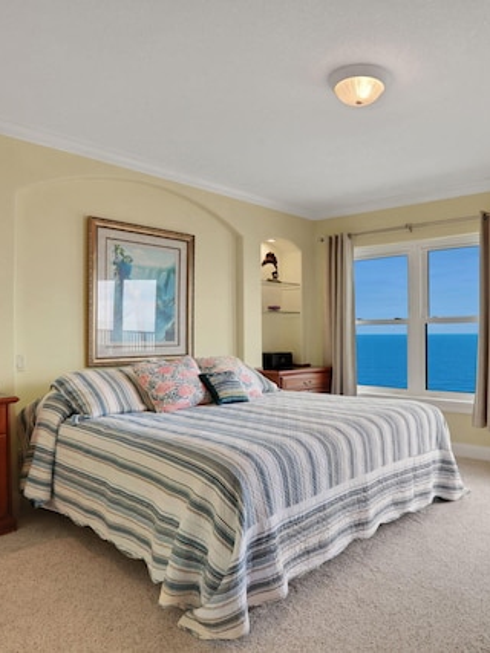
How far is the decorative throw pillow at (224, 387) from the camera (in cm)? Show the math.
Endpoints: (199, 374), (248, 400)
Actual span ~ 41.8 cm
Span in pixels = sqrt((248 - 199)**2 + (400 - 374)**2) = 55 px
Focal length ~ 480 px
Distance = focal length * actual span / span in pixels = 480 * 41.8 / 55 = 364.8 cm
